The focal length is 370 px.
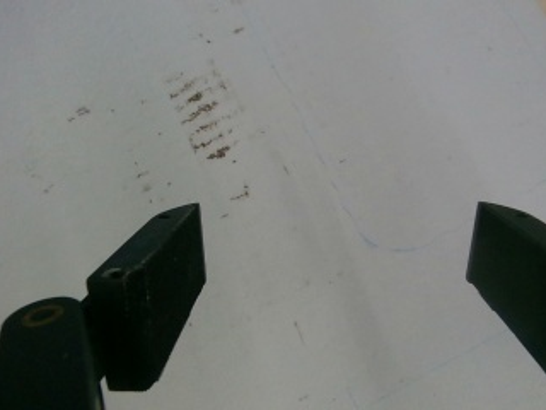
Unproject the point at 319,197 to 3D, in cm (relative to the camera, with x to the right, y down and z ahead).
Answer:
(3.2, -0.5, 25.0)

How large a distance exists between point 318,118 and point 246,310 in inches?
5.46

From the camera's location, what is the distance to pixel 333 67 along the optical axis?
10.47 inches

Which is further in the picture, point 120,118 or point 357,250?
point 120,118

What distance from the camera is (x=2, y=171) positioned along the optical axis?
0.887 ft

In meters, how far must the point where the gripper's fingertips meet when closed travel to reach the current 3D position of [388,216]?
0.15

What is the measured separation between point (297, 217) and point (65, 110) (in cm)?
18.2

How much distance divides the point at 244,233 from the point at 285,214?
0.098 ft

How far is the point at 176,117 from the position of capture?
26.7 centimetres

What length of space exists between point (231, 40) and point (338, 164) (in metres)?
0.12

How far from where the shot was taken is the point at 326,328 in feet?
0.77

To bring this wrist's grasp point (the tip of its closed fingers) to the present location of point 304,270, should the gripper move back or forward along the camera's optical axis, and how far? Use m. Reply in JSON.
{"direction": "forward", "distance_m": 0.132}

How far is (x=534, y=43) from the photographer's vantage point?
0.26 meters

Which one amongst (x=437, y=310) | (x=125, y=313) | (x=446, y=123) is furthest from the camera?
(x=446, y=123)

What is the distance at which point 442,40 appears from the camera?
26.5 centimetres

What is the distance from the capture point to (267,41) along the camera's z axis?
27.3 cm

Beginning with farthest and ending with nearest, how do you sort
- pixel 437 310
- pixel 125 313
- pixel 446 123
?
1. pixel 446 123
2. pixel 437 310
3. pixel 125 313

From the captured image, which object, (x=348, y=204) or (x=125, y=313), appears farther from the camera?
(x=348, y=204)

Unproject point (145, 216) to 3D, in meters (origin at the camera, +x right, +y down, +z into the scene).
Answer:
(-0.085, 0.007, 0.257)

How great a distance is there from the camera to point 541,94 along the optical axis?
0.837ft

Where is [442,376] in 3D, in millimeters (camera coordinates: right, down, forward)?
(107, 108, 225)

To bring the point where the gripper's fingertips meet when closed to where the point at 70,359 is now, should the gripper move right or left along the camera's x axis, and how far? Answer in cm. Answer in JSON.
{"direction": "left", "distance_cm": 4.7}

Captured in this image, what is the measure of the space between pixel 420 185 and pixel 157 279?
0.21 m

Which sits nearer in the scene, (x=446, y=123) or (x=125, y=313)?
(x=125, y=313)

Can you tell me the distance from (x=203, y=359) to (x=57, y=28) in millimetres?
261

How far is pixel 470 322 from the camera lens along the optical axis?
0.753 feet

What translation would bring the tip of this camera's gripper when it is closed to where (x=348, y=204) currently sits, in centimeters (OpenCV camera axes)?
(3.4, -0.7, 13.7)
